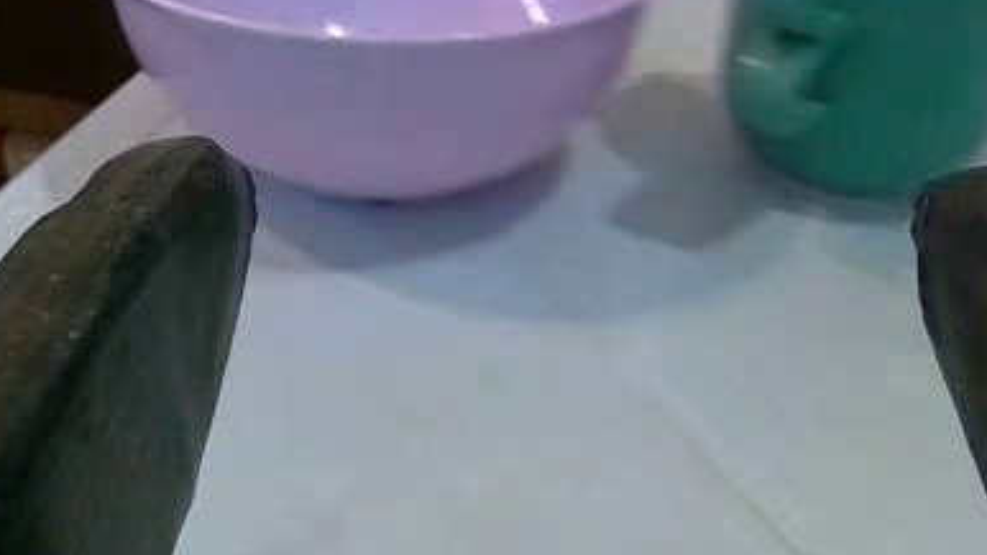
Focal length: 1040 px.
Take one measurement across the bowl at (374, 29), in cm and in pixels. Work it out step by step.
Actual span ~ 11.9 cm
Endpoints: (124, 29), (637, 29)
Apparent span = 637 - 124 = 513 px
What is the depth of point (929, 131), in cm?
26.0
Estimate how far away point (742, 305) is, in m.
0.237
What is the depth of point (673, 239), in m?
0.260
